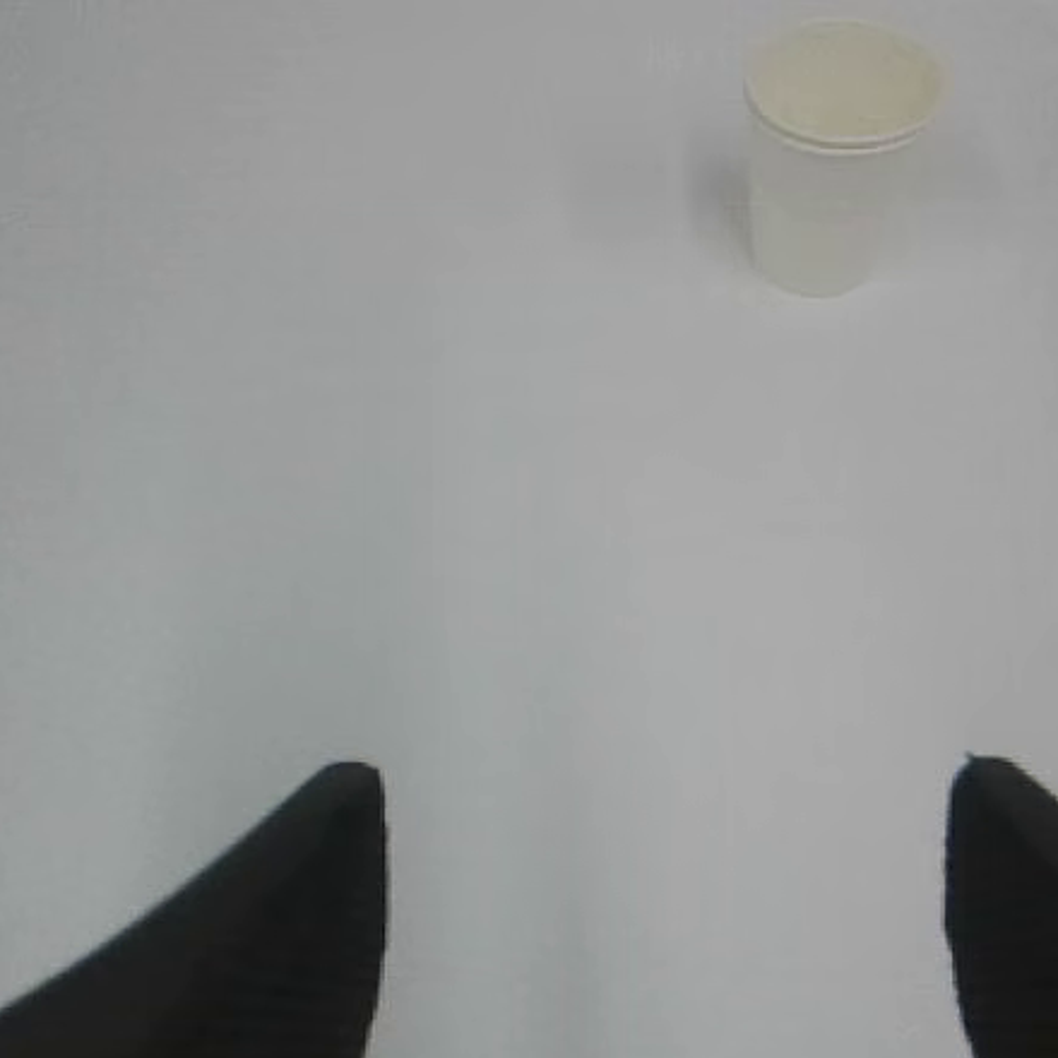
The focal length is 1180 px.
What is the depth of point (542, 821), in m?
0.38
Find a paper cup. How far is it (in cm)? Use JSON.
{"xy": [842, 94], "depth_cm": 46.9}
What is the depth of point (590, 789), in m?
0.38
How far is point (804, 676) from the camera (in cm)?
40.3
